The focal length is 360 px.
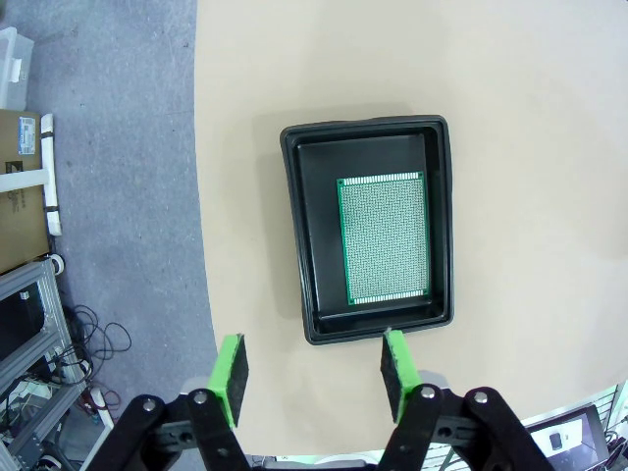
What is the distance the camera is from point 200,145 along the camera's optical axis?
0.975ft

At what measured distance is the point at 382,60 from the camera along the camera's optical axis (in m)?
0.28

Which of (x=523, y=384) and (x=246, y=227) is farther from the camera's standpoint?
(x=523, y=384)

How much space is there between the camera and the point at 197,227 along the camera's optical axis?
1.19 meters

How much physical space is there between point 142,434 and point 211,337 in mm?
1298

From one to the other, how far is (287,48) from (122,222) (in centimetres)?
113.8

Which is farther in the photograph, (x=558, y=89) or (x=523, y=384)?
(x=523, y=384)

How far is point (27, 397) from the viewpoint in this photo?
1.27m

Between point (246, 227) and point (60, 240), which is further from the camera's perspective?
point (60, 240)

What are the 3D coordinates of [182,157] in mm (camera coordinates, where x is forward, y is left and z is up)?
(1132, 453, 283)

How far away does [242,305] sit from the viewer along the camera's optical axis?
0.33m

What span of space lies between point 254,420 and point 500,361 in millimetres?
297

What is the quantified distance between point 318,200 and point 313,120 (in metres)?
0.07

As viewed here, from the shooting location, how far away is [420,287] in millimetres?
332

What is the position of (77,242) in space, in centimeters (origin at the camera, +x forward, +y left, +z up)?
(119.2, 94.7, -1.1)

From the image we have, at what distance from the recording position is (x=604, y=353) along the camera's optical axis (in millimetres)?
374

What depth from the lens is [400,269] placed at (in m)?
0.33

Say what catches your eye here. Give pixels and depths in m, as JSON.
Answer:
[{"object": "tray", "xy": [299, 226], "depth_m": 0.285}]
